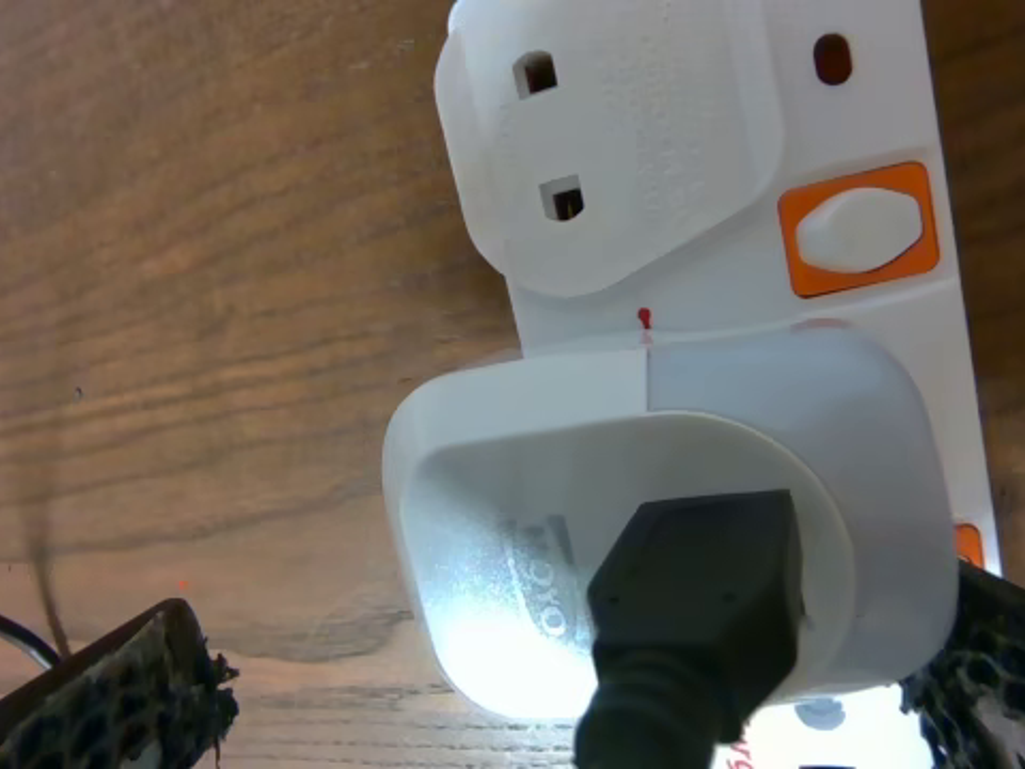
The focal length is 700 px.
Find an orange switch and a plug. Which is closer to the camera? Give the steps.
Orange switch: at (857, 231), depth ~ 9.6 cm
Plug: at (707, 471), depth ~ 7.5 cm
Comparison: 7.5 < 9.6
Closer to the camera: plug
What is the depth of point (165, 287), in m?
0.17
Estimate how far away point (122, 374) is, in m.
0.17
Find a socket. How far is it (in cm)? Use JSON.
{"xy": [885, 107], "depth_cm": 9.4}
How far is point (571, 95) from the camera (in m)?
0.10
